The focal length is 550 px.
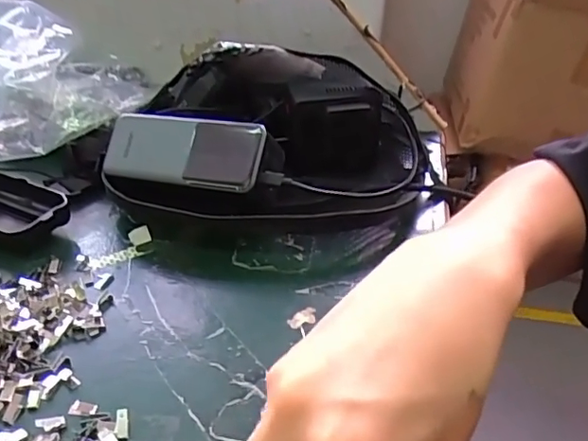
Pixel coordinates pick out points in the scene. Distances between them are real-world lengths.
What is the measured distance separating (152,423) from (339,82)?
312mm

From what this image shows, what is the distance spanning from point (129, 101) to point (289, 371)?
40.6 cm

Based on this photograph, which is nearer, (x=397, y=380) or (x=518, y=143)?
(x=397, y=380)

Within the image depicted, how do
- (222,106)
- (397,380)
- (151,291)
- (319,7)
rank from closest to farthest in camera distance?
(397,380), (151,291), (222,106), (319,7)

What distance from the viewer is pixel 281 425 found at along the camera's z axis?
168 millimetres

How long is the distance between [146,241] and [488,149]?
116.1 cm

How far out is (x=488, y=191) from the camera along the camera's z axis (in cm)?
31.4

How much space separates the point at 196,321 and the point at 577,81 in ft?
3.916

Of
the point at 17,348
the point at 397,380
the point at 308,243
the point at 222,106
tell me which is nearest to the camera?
the point at 397,380

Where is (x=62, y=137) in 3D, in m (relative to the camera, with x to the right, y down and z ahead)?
(-0.208, -0.074, 0.493)

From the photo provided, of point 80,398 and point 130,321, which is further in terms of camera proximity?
point 130,321

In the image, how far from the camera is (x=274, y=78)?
49.9 centimetres

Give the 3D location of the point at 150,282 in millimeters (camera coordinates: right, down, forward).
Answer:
(-98, 42, 375)

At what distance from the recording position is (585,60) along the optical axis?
123.9cm

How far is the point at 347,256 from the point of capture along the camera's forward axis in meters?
0.401

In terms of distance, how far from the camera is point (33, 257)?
1.294 feet

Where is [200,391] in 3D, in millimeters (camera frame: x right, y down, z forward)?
(-51, 93, 299)

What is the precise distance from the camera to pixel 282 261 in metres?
0.395

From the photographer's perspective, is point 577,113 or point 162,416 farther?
point 577,113

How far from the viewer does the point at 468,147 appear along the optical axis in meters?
1.399

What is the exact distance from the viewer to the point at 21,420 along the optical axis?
0.283 meters

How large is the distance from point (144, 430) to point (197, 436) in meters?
0.028

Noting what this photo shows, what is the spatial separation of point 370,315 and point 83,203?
344 millimetres
